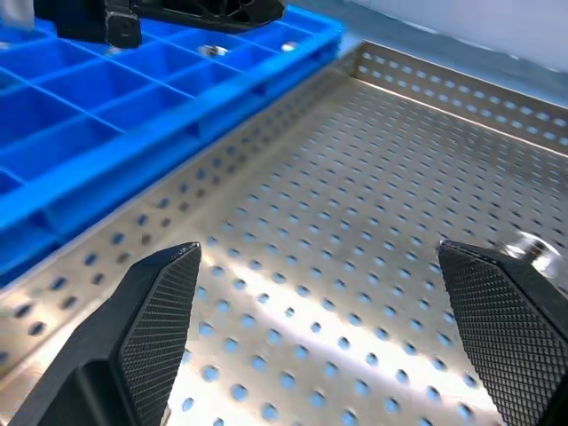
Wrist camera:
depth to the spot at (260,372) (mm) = 183
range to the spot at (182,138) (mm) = 253
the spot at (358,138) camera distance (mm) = 346
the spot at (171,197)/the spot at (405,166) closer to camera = spot at (171,197)
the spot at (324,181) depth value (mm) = 291
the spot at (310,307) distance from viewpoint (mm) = 210
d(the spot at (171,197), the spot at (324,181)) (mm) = 124
